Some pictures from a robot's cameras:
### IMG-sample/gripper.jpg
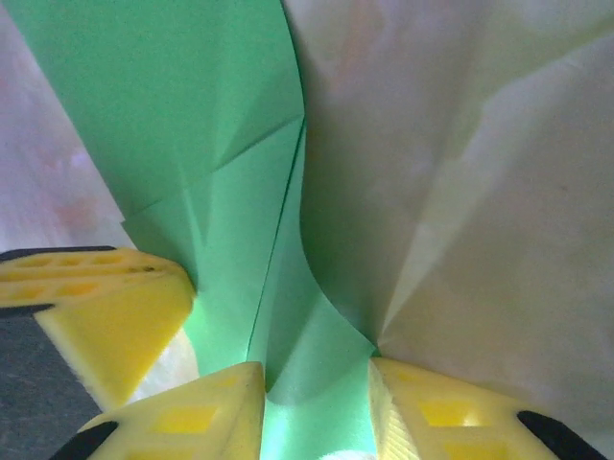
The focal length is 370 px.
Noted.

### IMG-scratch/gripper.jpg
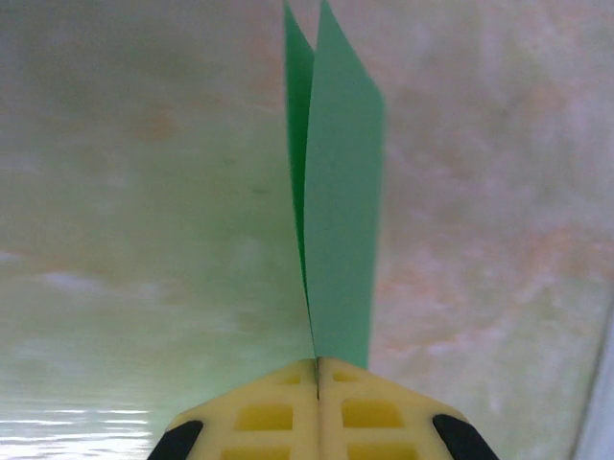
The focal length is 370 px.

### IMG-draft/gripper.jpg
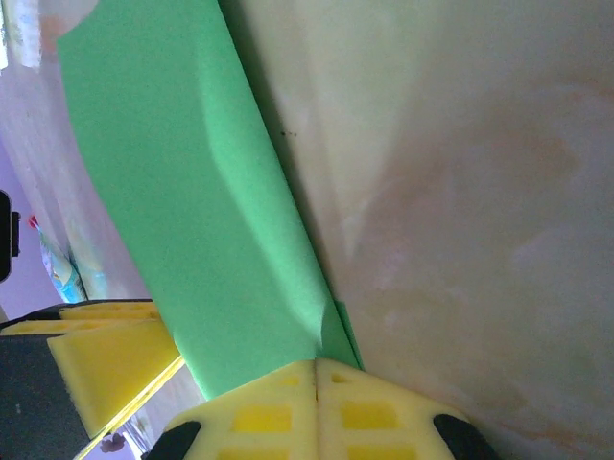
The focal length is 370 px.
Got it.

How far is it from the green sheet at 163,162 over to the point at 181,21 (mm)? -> 39mm
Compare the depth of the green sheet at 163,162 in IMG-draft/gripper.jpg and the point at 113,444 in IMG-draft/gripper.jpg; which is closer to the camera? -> the green sheet at 163,162 in IMG-draft/gripper.jpg
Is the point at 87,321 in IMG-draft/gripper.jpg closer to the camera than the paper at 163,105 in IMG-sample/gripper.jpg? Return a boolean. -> false
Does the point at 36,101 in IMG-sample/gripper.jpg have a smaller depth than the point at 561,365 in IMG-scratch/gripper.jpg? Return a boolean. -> true
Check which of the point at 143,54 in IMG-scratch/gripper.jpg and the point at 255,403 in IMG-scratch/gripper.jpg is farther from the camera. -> the point at 143,54 in IMG-scratch/gripper.jpg
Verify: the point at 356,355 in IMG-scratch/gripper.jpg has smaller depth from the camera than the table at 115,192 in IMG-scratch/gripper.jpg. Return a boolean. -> false
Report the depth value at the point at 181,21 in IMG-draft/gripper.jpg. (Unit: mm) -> 78mm
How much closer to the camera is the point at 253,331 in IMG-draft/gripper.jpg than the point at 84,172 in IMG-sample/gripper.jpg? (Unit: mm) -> 41mm
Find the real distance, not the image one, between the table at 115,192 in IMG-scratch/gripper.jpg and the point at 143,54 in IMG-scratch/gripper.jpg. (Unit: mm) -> 46mm
